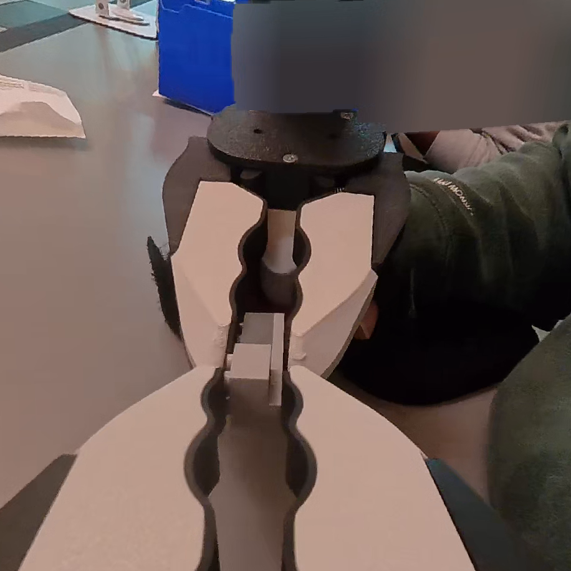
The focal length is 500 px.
i need the depth for the spot at (359,489)
A rough figure will do. about 8 centimetres
i need the depth for the spot at (71,370)
A rough figure will do. about 25 centimetres
i need the depth for the spot at (169,199)
A rough figure will do. about 20 centimetres
i need the depth for the spot at (49,53)
A rough figure will do. about 78 centimetres
